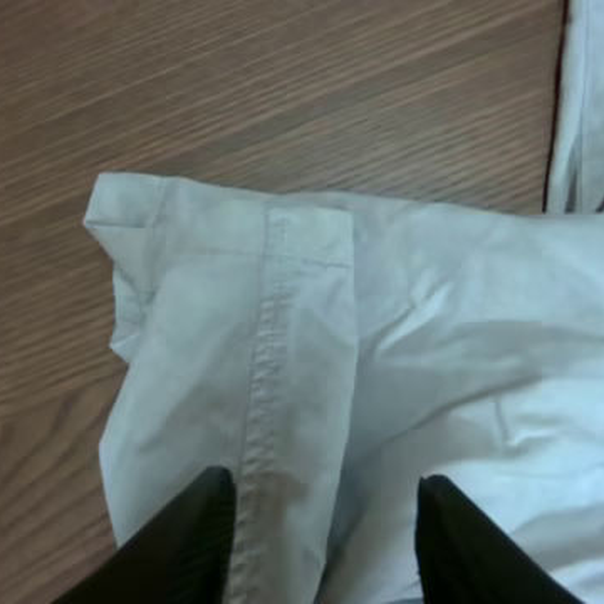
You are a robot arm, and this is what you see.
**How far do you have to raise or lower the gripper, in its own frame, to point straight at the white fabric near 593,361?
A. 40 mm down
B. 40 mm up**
A. 40 mm down

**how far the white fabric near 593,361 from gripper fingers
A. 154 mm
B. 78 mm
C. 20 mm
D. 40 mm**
A. 154 mm

